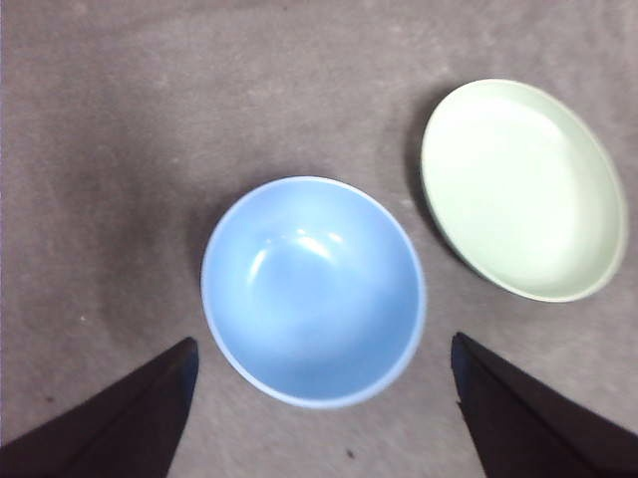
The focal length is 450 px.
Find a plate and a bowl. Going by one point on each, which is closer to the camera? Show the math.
Plate: at (523, 190), depth ≈ 40.7 cm
Bowl: at (312, 291), depth ≈ 31.5 cm
Comparison: 31.5 < 40.7
Closer to the camera: bowl
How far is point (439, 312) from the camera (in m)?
0.350
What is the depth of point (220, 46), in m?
0.359
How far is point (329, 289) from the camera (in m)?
0.318
